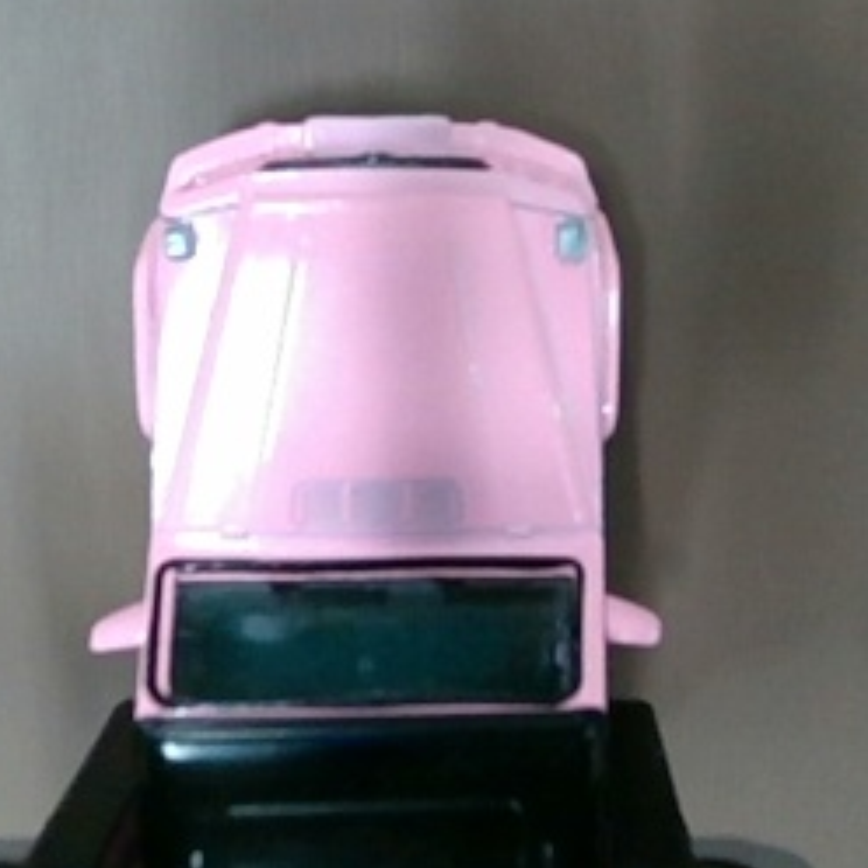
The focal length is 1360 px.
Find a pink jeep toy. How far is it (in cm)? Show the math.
Position in the image: (372, 295)
Opposite edges: (360, 121), (376, 709)
Span in the image = √((376 − 360)² + (709 − 121)²) = 588 px
Real span ≈ 6.1 cm
Distance from the camera = focal length × real span ÷ span in the image = 1360 × 6.1 ÷ 588 = 14.1 cm
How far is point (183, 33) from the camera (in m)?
0.160
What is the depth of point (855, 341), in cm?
16.9
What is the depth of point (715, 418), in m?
0.170
